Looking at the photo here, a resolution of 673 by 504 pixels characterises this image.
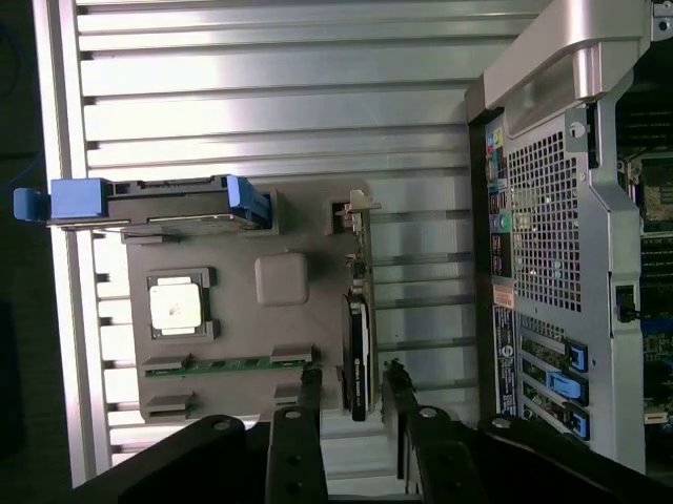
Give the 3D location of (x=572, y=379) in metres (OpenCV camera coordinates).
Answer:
(0.145, 0.075, 0.250)

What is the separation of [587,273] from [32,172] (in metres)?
1.544

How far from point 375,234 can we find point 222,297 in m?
0.150

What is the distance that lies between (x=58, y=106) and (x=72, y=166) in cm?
5.5

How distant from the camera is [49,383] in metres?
1.318

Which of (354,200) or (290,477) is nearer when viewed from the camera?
(290,477)

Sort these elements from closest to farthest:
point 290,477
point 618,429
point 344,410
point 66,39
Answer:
point 290,477 → point 618,429 → point 344,410 → point 66,39

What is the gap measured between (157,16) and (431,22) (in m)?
0.248

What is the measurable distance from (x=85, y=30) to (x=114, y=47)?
0.097 feet

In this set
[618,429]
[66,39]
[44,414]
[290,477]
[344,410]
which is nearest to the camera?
[290,477]

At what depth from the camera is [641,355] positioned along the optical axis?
217mm

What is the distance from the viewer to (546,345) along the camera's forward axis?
0.975 feet

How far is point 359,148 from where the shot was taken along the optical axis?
0.375 meters

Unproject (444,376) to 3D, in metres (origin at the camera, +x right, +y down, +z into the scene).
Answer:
(0.101, 0.111, 0.384)

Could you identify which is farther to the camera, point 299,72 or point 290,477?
point 299,72

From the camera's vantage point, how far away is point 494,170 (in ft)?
1.139

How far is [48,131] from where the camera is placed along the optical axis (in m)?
0.368

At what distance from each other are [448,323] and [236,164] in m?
0.243

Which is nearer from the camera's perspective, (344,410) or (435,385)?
(344,410)

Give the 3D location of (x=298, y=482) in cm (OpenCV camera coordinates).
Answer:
(-0.7, 4.2, 7.6)

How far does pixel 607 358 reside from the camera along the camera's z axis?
0.221m

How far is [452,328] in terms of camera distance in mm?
383

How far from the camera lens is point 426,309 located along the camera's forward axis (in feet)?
1.254
